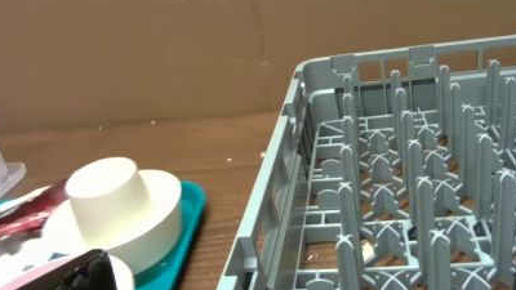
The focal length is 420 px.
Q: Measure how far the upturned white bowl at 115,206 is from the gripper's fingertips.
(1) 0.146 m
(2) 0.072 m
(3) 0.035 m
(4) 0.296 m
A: 4
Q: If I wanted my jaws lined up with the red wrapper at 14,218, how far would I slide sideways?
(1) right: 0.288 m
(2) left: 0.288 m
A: 2
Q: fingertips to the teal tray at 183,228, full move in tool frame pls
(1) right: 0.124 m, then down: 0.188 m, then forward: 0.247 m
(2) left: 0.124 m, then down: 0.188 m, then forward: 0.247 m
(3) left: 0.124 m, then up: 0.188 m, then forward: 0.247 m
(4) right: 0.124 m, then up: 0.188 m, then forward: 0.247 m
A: 2
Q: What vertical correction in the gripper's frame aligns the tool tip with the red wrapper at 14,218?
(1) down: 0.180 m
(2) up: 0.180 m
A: 1
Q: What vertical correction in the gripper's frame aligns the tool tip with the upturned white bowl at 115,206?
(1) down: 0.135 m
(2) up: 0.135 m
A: 1
